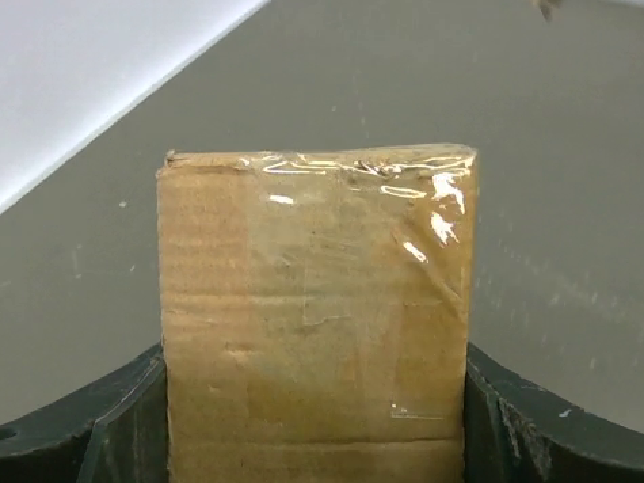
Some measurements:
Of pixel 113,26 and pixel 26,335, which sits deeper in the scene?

Pixel 113,26.

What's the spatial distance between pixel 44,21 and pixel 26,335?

About 34.5 centimeters.

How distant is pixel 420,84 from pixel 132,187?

About 32.8 centimeters.

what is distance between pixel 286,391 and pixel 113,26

About 66.0 centimeters.

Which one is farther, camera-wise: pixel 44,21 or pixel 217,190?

Pixel 44,21.

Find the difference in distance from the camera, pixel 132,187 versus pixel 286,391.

About 45.6 centimeters.

